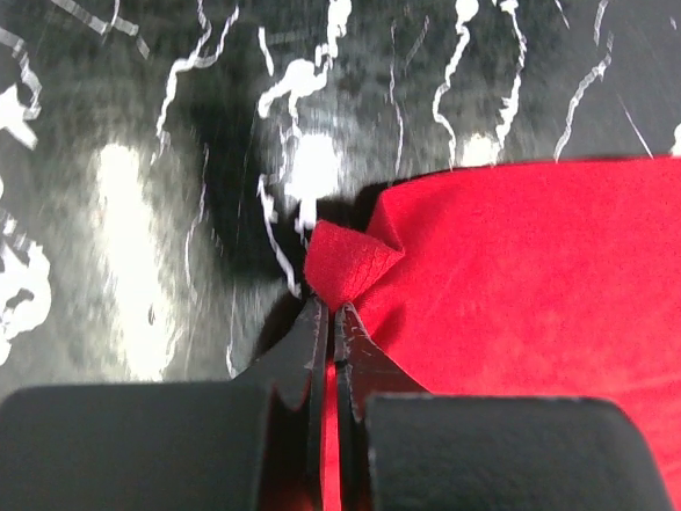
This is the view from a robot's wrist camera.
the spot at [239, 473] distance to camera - 3.2 cm.
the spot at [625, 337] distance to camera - 20.9 cm.
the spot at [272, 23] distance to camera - 12.6 cm.
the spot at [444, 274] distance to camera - 16.7 cm.
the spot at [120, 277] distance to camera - 14.3 cm.
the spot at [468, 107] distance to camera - 15.1 cm.
